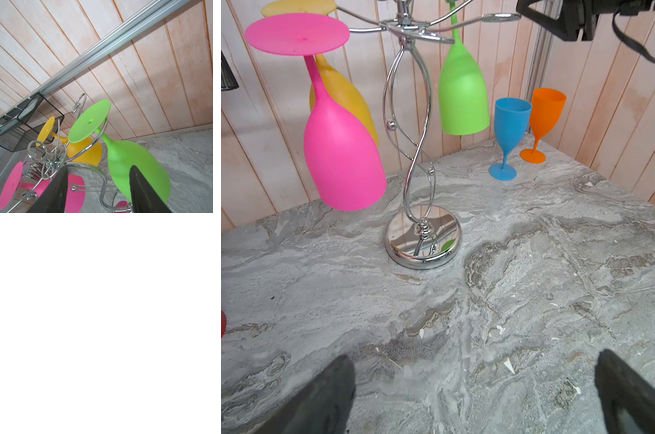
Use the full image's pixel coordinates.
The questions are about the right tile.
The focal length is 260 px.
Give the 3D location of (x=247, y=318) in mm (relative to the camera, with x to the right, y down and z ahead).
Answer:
(-269, 137, 409)

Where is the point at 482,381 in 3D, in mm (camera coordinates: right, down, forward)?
(61, 204, 331)

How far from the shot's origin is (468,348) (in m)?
0.361

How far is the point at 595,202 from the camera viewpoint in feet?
1.901

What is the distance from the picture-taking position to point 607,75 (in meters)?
0.628

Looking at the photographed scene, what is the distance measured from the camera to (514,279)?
435 millimetres

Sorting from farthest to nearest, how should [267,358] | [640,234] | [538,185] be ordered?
[538,185] → [640,234] → [267,358]

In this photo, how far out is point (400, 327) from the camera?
388mm

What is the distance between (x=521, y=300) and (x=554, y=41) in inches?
28.23

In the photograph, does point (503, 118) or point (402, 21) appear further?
point (503, 118)

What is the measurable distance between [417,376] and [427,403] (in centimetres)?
3.1

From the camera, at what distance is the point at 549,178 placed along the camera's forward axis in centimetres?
65.0

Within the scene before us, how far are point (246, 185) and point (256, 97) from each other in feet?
0.507

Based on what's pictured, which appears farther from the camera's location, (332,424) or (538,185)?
(538,185)

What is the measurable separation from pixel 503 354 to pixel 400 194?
38.5 centimetres

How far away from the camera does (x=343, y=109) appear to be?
11.21 inches

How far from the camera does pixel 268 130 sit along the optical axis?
51.4 cm
